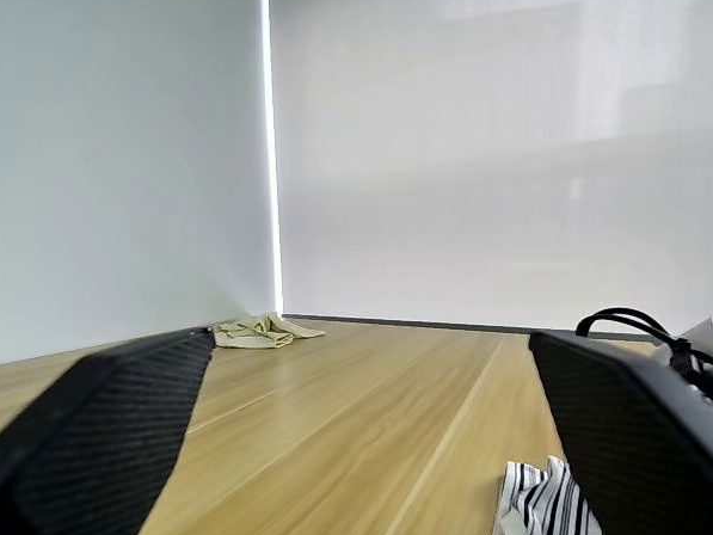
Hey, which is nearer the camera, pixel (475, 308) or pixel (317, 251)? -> Pixel (475, 308)
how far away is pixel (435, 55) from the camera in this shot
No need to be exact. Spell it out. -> Eighty-seven centimetres
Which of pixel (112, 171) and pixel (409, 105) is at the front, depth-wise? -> Pixel (112, 171)
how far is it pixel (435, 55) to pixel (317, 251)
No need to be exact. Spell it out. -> Fifty-four centimetres
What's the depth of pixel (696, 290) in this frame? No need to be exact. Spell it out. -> Sixty-nine centimetres
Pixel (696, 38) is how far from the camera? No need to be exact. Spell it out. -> Sixty-eight centimetres
